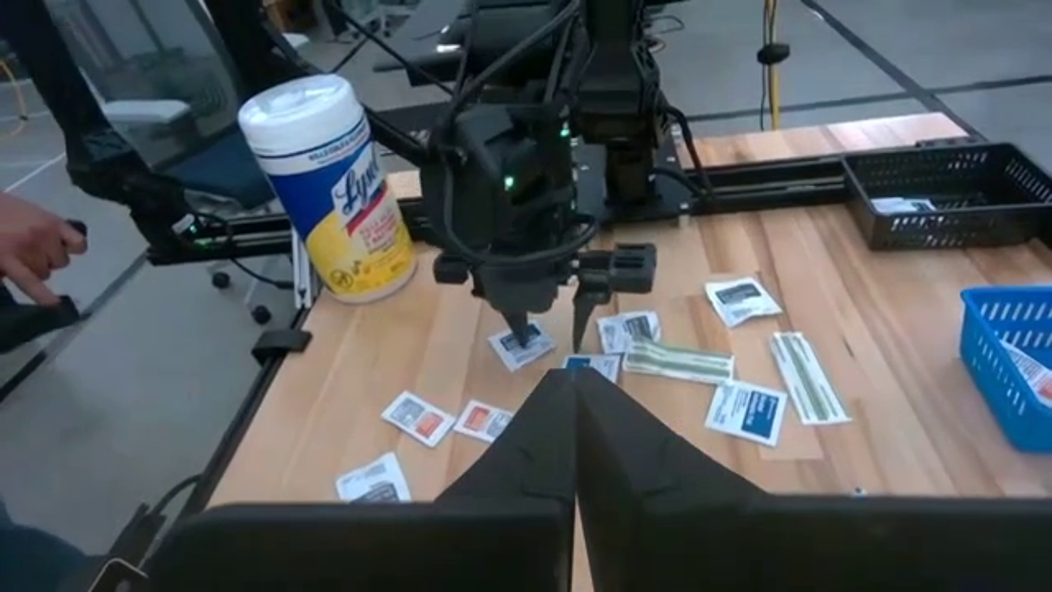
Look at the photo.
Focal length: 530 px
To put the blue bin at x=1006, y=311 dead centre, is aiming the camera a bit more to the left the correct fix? No
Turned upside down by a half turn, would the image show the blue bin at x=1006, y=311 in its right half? No
